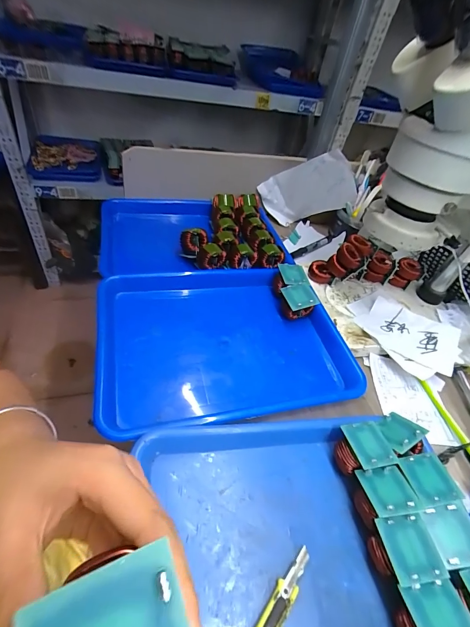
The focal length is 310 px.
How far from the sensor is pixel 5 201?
1205 millimetres

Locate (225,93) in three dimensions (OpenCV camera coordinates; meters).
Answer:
(-0.037, -0.817, 1.148)

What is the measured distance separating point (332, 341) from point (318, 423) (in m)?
0.141

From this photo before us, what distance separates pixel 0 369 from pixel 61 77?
3.642 feet

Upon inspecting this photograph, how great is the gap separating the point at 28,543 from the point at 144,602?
0.180 ft

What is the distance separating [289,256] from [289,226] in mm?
160

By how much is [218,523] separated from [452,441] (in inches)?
12.42

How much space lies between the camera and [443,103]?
0.935 ft

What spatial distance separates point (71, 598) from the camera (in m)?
0.097

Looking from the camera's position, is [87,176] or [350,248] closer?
[350,248]

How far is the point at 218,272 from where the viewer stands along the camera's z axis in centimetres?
51.2

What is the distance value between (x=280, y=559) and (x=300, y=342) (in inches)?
10.32

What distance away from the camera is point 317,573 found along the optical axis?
0.277 meters

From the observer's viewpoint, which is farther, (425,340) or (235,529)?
(425,340)

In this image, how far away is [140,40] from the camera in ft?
3.766

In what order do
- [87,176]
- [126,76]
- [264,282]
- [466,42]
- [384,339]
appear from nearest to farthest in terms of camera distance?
[466,42]
[384,339]
[264,282]
[126,76]
[87,176]

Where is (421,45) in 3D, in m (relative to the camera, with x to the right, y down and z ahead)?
(0.182, -0.261, 0.302)

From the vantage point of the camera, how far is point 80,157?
133.3 cm

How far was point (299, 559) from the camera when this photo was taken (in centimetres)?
27.7

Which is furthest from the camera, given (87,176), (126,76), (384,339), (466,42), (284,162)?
(87,176)

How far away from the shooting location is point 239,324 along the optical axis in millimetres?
481

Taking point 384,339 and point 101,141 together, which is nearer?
point 384,339

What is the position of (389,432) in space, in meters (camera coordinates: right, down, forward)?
(0.174, 0.135, 0.350)
